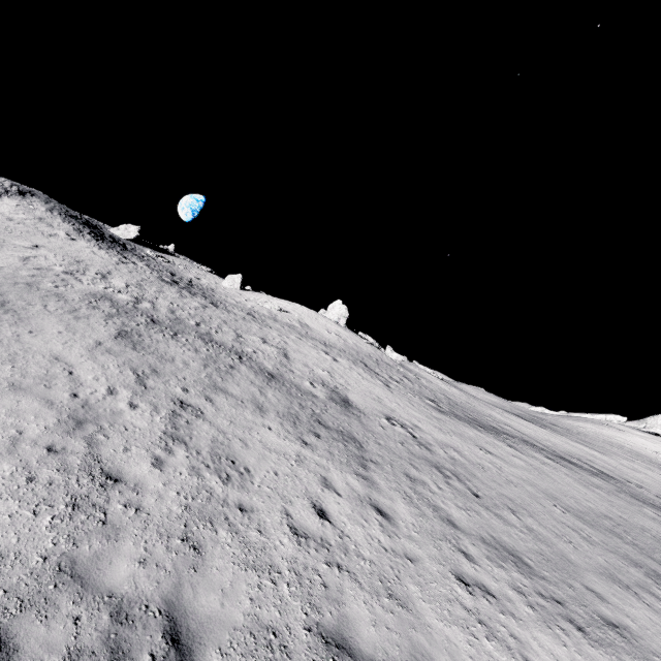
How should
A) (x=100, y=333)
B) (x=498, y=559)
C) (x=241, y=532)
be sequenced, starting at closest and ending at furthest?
(x=241, y=532)
(x=498, y=559)
(x=100, y=333)

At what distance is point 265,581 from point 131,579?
216 cm

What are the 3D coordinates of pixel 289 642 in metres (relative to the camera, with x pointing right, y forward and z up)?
(-0.62, 5.01, -4.74)

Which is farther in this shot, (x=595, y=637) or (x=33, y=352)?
(x=33, y=352)

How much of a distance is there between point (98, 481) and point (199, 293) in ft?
90.6

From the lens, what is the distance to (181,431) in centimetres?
932

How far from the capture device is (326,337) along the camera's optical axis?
35.4 m

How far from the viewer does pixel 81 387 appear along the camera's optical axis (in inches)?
372

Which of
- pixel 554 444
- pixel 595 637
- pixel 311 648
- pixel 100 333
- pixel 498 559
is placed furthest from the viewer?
pixel 554 444

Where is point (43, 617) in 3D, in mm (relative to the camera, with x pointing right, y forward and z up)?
(-3581, 4129, -3581)

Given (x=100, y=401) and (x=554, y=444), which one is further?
(x=554, y=444)

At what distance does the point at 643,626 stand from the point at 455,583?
5.72 metres

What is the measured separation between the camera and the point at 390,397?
73.5 ft

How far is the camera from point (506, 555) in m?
9.45

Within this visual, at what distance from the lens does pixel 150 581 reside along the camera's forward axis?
5.09 metres

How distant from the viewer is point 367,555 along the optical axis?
292 inches

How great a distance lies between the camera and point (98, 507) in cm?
598

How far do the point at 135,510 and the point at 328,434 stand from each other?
7519 mm

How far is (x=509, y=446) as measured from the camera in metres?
21.8

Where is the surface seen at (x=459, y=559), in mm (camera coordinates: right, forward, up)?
(3298, 8477, -5867)

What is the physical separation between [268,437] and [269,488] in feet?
8.32

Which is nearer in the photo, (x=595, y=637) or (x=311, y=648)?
(x=311, y=648)

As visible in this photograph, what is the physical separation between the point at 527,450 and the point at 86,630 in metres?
25.2
